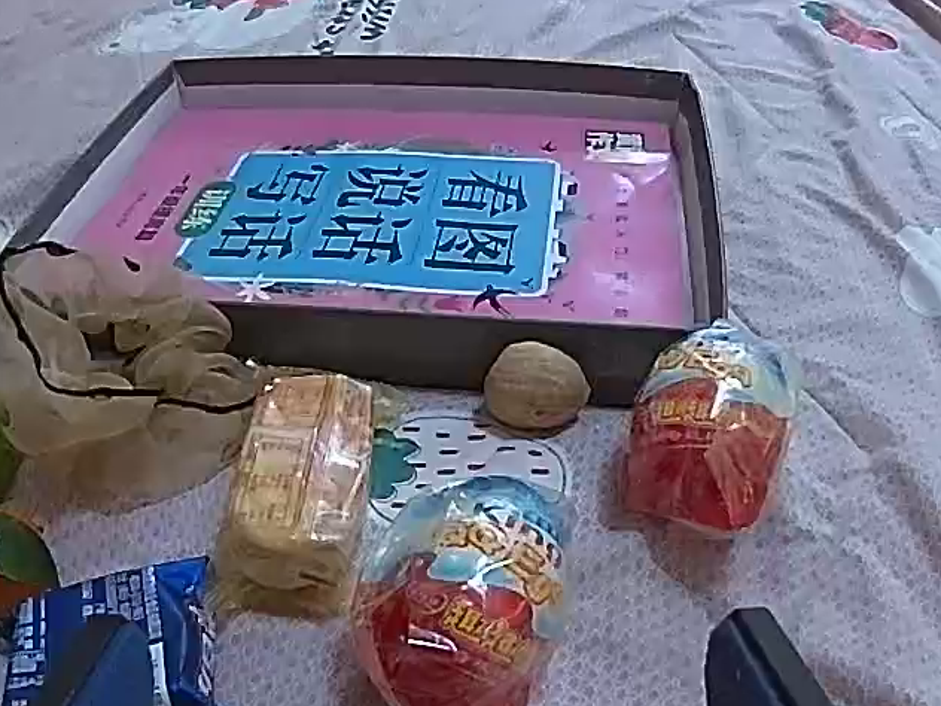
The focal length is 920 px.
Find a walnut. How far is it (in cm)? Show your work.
Pixel: (530, 386)
Edge pixels: (488, 368), (579, 414)
Span in the image = sqrt((579 - 488)^2 + (414 - 368)^2) = 102 px
True span ≈ 3.4 cm
Distance = focal length * true span / span in the image = 920 * 3.4 / 102 = 30.7 cm
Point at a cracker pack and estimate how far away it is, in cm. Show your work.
Pixel: (297, 490)
Edge pixels: (231, 484), (367, 506)
Span in the image = sqrt((367 - 231)^2 + (506 - 484)^2) = 138 px
True span ≈ 3.9 cm
Distance = focal length * true span / span in the image = 920 * 3.9 / 138 = 26.0 cm
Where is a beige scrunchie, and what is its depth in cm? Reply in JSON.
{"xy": [103, 386], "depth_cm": 28.6}
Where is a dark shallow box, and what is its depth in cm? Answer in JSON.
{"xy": [438, 367], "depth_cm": 32.9}
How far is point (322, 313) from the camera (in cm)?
32.5
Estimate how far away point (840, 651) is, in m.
0.234
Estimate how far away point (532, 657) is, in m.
0.212
